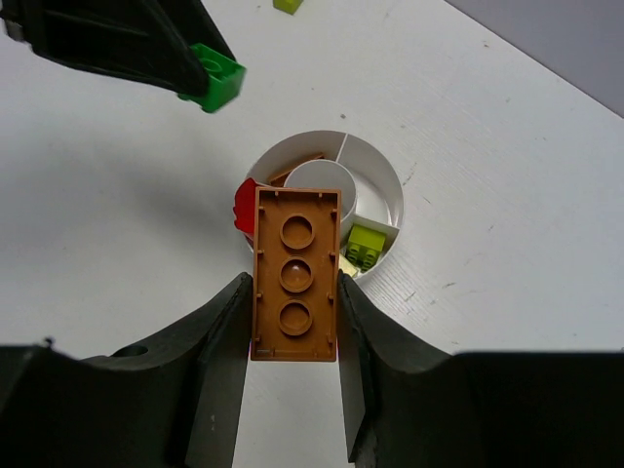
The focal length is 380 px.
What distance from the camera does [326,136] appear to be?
36.4 cm

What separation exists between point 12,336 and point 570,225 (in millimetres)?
636

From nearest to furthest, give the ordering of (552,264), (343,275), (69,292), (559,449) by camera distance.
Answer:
(559,449) → (343,275) → (552,264) → (69,292)

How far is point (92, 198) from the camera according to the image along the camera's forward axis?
1.519ft

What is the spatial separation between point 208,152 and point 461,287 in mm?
333

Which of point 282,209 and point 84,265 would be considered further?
point 84,265

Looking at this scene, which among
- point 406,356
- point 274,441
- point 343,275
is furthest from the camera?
point 274,441

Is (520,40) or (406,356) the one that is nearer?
(406,356)

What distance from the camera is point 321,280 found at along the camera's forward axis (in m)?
0.14

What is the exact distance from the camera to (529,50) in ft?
1.52

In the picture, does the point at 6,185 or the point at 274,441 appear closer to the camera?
the point at 274,441

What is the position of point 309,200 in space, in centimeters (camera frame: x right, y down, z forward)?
(-0.1, -1.5, 14.7)

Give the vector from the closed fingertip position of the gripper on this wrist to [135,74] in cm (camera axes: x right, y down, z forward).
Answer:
(-8.9, -10.5, 5.4)

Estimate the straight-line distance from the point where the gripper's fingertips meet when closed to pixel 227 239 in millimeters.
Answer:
303

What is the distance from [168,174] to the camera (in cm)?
46.4

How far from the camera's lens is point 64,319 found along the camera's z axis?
427 mm

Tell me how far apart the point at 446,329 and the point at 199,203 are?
1.017 ft

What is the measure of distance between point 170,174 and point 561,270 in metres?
0.46

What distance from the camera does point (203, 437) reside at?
7.7cm

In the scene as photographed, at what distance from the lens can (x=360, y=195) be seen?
409mm

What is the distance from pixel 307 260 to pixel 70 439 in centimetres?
10.8

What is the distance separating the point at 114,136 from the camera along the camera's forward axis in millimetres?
483

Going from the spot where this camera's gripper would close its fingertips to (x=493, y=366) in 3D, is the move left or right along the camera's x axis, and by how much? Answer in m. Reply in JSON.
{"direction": "right", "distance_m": 0.022}

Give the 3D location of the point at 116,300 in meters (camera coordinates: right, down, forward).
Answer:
(-0.221, 0.069, 0.428)

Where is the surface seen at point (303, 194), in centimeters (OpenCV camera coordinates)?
(-0.3, -1.7, 14.6)

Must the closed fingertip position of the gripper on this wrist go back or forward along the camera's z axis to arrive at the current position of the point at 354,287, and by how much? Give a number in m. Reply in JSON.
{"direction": "back", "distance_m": 0.021}

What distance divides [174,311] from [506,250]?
0.37 m
